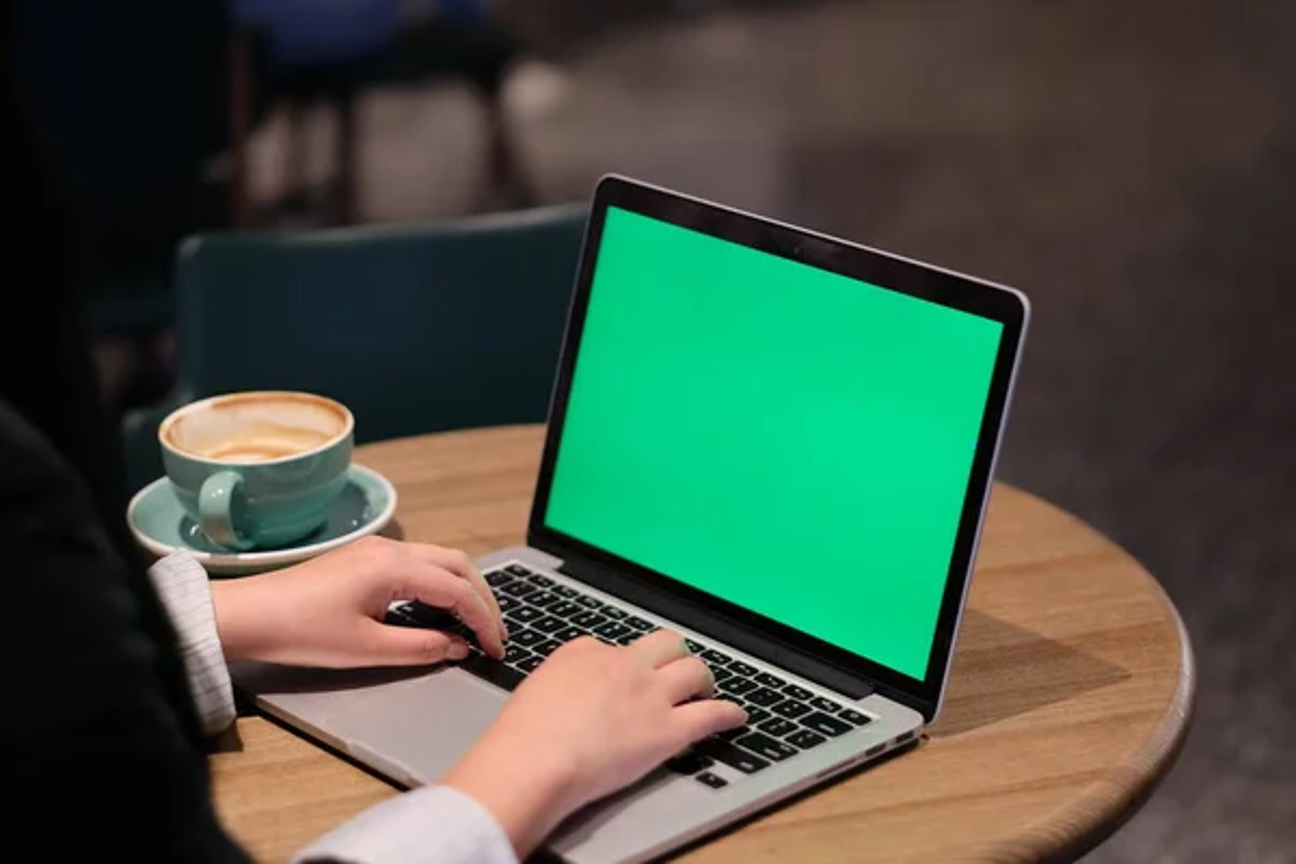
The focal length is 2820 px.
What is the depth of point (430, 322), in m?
2.085
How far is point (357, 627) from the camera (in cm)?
145.1
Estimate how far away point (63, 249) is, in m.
1.132
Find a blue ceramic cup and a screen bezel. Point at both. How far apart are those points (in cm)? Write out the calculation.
Blue ceramic cup: at (258, 465), depth ≈ 157.1 cm
Screen bezel: at (843, 266), depth ≈ 147.5 cm
Offset across the image ≈ 33.6 cm
Depth offset = 157.1 − 147.5 = 9.6 cm
Distance = √(offset across the image² + depth offset²) = √(33.6² + 9.6²) = 34.9 cm
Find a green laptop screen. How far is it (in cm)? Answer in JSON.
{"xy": [774, 437], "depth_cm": 151.0}
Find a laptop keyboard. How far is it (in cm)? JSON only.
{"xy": [616, 625], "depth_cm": 151.3}
